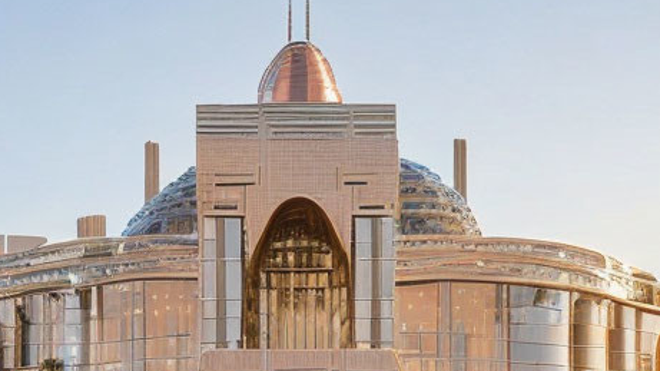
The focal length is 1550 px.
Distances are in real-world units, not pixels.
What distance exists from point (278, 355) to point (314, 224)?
8958mm

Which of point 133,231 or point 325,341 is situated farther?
point 133,231

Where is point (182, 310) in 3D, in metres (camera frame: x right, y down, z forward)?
(-5.30, 4.47, 55.60)

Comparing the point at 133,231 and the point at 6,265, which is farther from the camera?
the point at 133,231

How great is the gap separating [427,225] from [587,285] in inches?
476

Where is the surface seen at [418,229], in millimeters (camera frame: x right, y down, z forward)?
(3913, 1960, 68453)

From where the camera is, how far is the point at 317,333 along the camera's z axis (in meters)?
58.3

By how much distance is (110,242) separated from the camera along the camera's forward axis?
5739 centimetres

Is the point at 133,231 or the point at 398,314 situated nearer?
the point at 398,314

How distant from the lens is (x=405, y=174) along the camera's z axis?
2782 inches

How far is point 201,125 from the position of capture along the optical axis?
2035 inches

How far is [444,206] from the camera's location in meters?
69.9

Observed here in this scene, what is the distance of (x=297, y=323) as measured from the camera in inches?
2296

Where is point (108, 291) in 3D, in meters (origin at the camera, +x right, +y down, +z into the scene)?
(-8.15, 3.89, 56.88)

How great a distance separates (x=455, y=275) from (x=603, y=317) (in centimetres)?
718

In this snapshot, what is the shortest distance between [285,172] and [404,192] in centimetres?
1941

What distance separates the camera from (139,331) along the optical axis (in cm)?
5606

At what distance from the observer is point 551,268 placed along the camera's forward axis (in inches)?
2238

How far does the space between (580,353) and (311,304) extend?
10.3m

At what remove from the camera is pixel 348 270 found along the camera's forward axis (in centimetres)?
5082

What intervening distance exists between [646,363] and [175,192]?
21.8 meters
